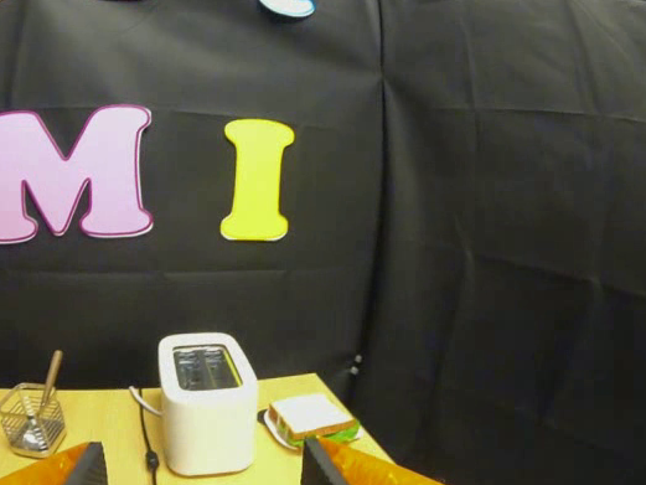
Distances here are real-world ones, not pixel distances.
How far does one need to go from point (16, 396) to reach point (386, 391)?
90.4cm

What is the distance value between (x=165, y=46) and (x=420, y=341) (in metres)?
1.001

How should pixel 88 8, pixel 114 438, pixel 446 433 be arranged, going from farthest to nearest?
pixel 446 433 > pixel 88 8 > pixel 114 438

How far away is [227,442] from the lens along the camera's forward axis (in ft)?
1.476

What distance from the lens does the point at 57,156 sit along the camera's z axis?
0.669m

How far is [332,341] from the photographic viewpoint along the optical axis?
1.060 metres

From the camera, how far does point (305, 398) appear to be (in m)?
0.631

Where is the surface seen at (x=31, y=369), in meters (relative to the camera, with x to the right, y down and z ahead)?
(-0.649, 0.332, 0.685)

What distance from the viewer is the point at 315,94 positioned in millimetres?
950

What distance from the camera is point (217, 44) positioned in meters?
0.813

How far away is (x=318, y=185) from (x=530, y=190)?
20.18 inches

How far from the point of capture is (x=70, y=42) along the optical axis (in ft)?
2.104

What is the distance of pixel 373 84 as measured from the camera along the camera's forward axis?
104.2 cm

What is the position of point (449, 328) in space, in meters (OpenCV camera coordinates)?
(0.318, 0.221, 0.917)

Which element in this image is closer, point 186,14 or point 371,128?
point 186,14

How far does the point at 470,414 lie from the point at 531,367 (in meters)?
0.206

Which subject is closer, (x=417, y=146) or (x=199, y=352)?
(x=199, y=352)

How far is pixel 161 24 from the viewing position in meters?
0.742

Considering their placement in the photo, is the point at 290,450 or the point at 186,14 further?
the point at 186,14

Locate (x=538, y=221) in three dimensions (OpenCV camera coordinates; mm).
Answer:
(478, -59, 771)

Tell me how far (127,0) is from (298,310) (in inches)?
38.25

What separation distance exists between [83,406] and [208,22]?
1.006 m

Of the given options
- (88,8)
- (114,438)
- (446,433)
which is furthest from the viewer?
(446,433)
